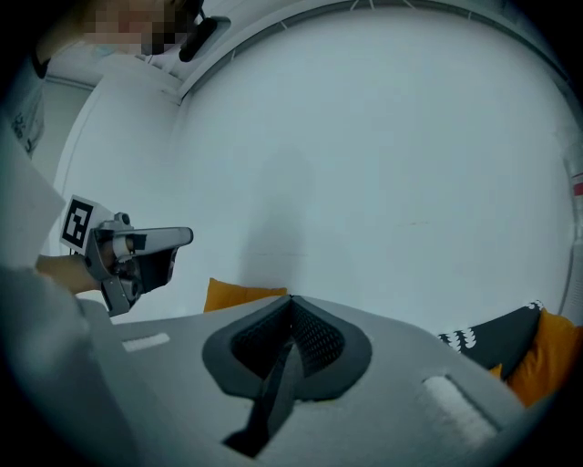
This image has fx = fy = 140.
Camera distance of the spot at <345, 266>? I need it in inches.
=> 15.3 inches
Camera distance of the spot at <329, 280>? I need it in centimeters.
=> 40.8 centimeters
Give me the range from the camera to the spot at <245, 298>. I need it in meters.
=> 0.477 meters
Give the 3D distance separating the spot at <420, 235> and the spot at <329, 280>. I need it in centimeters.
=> 29.5 centimeters
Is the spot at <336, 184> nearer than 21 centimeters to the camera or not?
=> no
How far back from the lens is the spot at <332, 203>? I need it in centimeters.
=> 40.6 centimeters
